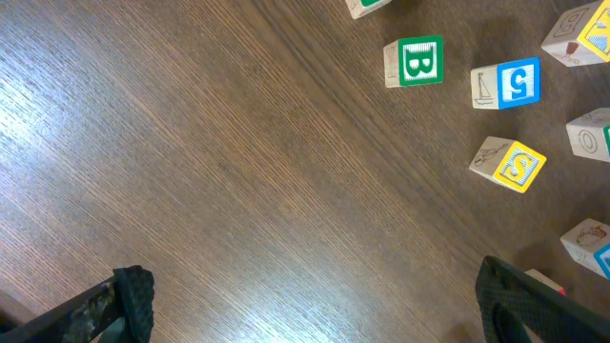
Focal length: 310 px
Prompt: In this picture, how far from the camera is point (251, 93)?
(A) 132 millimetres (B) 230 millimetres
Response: B

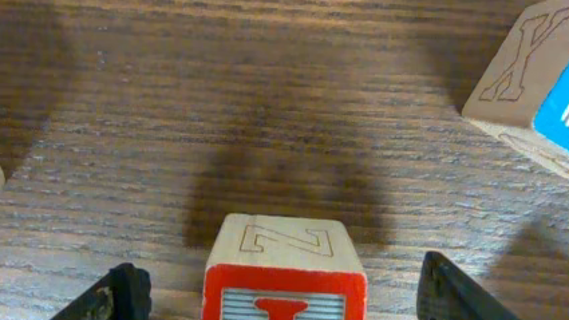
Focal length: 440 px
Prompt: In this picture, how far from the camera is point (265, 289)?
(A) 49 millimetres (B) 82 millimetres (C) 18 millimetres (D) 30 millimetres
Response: B

